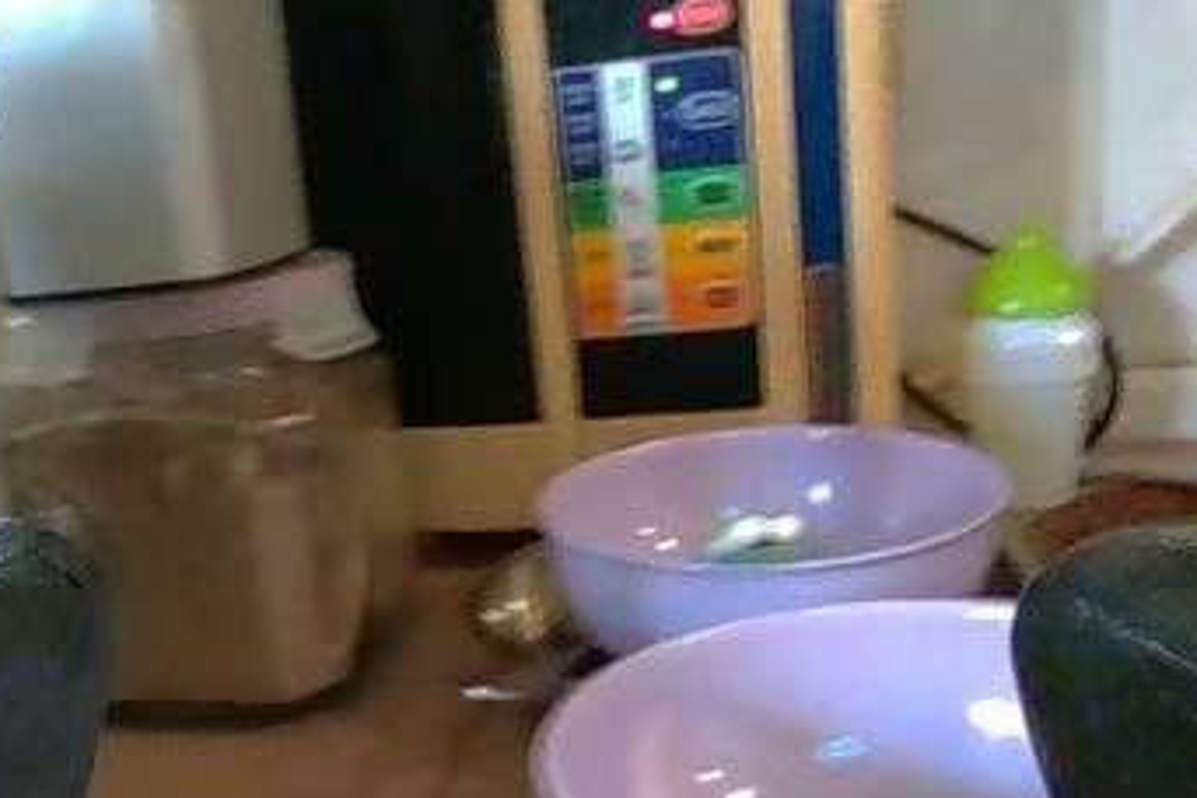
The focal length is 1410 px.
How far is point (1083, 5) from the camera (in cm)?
61.0
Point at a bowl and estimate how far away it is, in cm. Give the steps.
Position in the image: (897, 512)
Opposite edges: (553, 561), (1005, 484)
Span in the image = √((1005 − 553)² + (561 − 484)²) = 459 px
Physical span ≈ 14.2 cm
Distance from the camera = focal length × physical span ÷ span in the image = 1410 × 14.2 ÷ 459 = 43.6 cm
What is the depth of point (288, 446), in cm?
44.2
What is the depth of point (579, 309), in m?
0.536
